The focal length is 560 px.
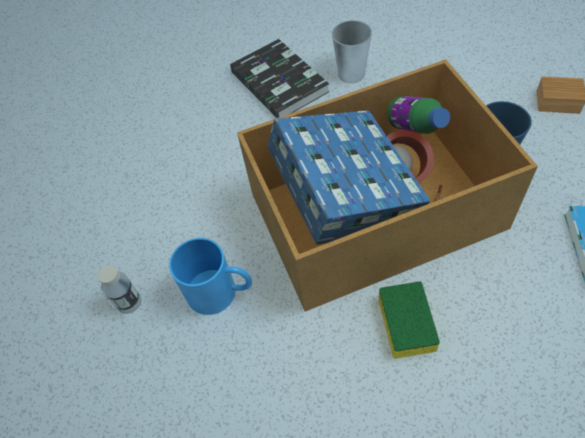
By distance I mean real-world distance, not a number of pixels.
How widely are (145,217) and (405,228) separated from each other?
491 millimetres

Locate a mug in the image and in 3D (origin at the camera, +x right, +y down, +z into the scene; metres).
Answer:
[199, 269], at (-0.156, 0.085, 0.940)

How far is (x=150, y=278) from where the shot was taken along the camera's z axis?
958 mm

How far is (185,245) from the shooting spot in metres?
0.87

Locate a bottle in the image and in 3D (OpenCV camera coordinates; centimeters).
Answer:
(119,290), at (-26.9, 11.1, 86.6)

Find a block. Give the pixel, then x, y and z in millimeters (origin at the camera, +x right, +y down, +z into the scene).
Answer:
(561, 95), at (511, -236, 1059)

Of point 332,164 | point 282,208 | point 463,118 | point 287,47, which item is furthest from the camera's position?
point 287,47

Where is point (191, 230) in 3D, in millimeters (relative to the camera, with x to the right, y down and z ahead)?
(-183, 21, 1007)

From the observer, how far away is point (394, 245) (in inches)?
32.87

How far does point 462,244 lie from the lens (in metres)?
0.92

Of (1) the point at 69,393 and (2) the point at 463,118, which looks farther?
(2) the point at 463,118

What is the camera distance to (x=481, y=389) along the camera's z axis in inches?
31.76

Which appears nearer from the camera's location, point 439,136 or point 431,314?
point 431,314

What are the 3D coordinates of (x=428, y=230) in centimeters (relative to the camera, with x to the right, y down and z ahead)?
(20.5, 1.7, 83.8)

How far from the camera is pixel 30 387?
0.87 metres

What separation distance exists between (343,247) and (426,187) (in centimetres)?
30.3

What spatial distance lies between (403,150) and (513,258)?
261 millimetres

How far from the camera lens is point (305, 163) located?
81.9 centimetres

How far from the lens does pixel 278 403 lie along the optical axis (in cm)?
82.1

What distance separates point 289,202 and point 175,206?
0.708ft
